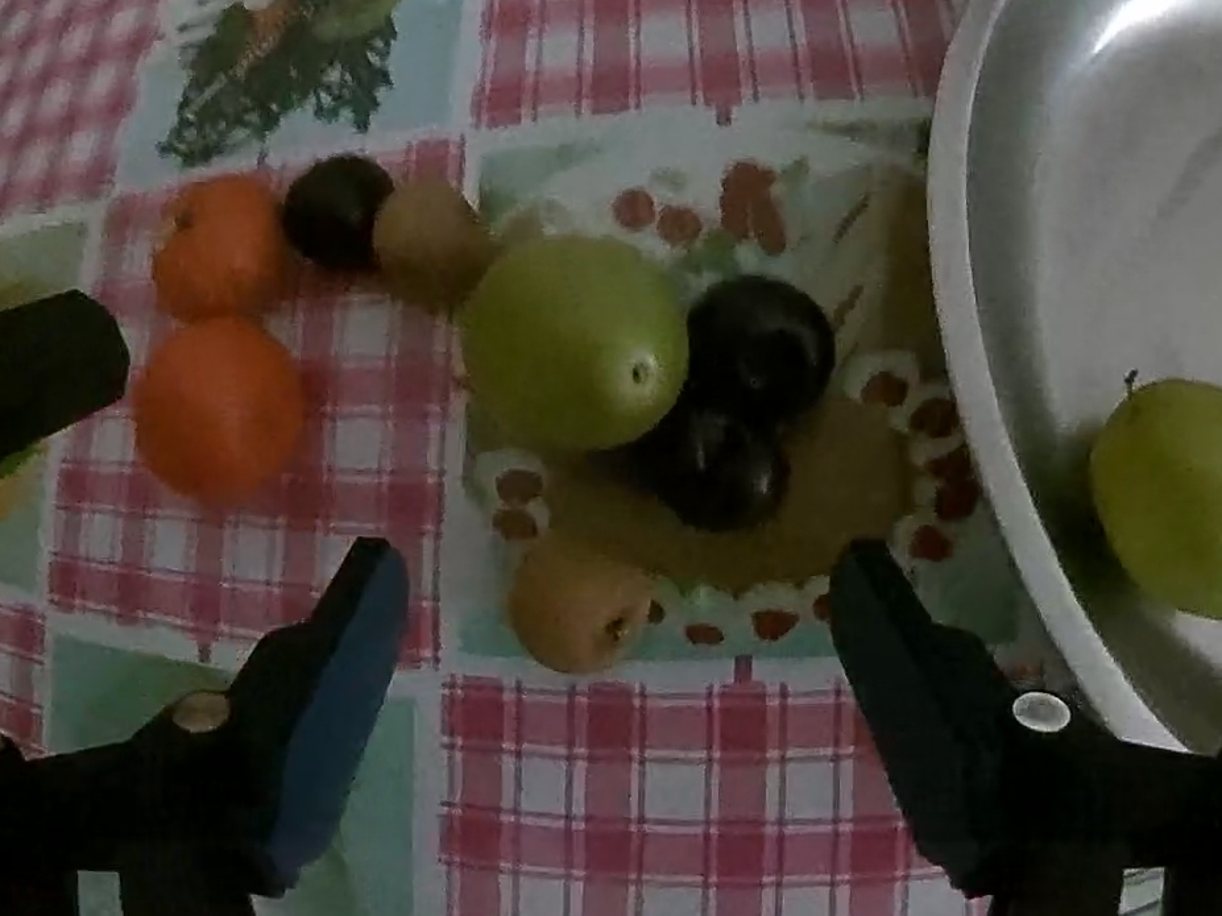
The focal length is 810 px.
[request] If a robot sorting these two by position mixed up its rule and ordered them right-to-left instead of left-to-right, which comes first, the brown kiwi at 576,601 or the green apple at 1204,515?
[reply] the green apple
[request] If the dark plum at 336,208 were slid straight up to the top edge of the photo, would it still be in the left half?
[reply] yes
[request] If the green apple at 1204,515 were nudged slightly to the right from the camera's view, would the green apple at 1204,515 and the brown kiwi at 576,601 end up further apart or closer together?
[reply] further apart
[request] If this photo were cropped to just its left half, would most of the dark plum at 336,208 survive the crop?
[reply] yes
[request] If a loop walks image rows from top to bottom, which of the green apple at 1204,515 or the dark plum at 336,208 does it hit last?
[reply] the green apple
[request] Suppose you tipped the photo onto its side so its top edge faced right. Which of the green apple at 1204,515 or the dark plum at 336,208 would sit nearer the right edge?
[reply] the dark plum
